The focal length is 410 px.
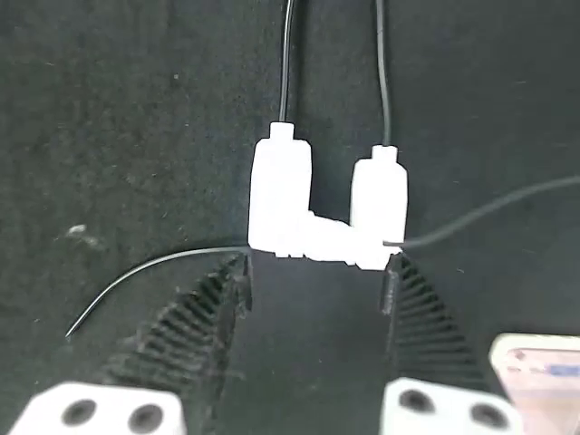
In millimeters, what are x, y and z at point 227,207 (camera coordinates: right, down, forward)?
(-28, -2, 201)

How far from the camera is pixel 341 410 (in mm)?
241

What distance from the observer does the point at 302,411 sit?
240 mm

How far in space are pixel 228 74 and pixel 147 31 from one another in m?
0.037

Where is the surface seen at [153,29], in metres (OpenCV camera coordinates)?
(-0.055, -0.077, 0.174)

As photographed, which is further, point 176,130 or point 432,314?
point 176,130

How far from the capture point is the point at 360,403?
0.240 m

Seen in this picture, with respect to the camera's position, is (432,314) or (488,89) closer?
(432,314)

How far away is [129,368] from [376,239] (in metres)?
0.126

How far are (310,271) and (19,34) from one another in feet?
0.548

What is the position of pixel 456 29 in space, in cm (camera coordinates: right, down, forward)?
(7.6, -8.1, 18.3)

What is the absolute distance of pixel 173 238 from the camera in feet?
0.668

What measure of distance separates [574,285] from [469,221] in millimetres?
74

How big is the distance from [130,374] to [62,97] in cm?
14.2

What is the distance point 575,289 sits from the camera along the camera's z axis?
0.226 meters

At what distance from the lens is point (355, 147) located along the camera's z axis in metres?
0.196

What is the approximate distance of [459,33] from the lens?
0.184 m

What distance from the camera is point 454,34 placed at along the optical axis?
0.184 meters

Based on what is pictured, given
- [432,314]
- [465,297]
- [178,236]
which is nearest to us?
[432,314]

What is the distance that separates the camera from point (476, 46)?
0.186m

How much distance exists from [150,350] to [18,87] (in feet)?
0.483

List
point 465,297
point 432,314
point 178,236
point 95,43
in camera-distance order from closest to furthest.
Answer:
point 432,314, point 95,43, point 178,236, point 465,297
